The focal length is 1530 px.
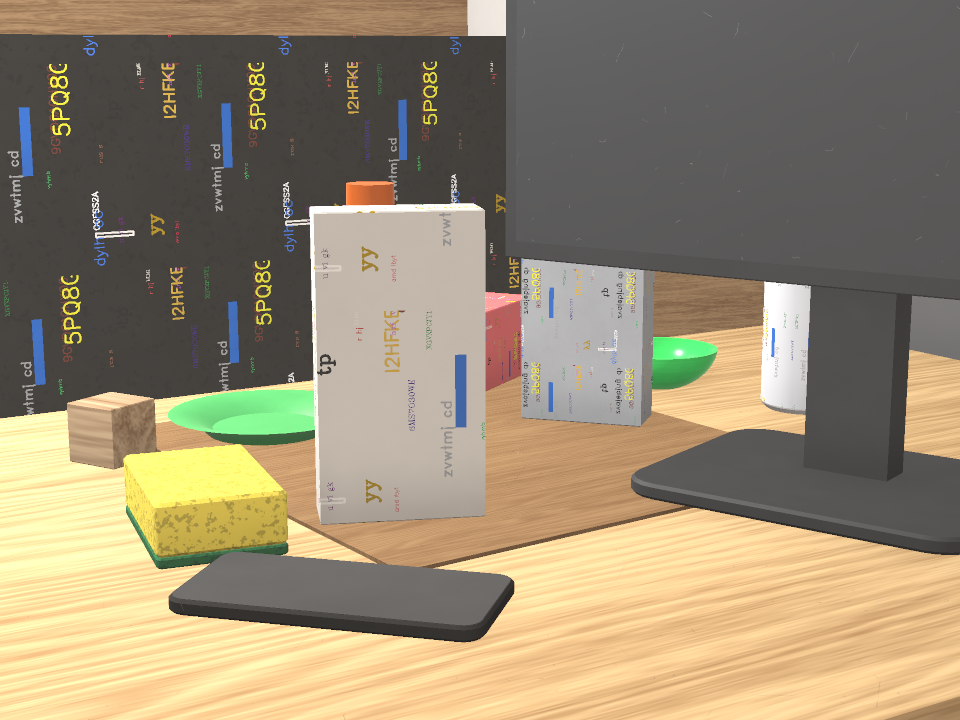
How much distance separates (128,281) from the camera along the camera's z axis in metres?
1.48

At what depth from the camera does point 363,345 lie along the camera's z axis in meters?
0.87

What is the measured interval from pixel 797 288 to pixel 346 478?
1.389 ft

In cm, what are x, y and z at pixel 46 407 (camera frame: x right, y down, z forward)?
(-41.1, 4.5, 145.5)

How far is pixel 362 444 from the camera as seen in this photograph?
2.877 feet

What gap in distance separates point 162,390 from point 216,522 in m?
0.72

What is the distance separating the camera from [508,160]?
1054mm

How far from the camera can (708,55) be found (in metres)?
0.95

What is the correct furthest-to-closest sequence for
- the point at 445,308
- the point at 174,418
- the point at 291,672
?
the point at 174,418
the point at 445,308
the point at 291,672

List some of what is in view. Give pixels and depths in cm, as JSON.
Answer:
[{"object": "phone", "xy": [346, 596], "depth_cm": 75.0}, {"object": "plate", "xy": [251, 416], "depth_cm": 113.0}]

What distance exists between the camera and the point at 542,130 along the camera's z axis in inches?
40.64

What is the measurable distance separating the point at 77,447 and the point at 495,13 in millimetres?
3144

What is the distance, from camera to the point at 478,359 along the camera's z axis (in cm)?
87.9

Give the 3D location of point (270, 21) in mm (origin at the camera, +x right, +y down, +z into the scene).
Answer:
(-542, -877, 3973)

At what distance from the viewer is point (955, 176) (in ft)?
2.85

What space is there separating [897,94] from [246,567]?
453mm

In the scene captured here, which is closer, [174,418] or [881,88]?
[881,88]

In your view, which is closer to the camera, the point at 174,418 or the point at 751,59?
the point at 751,59
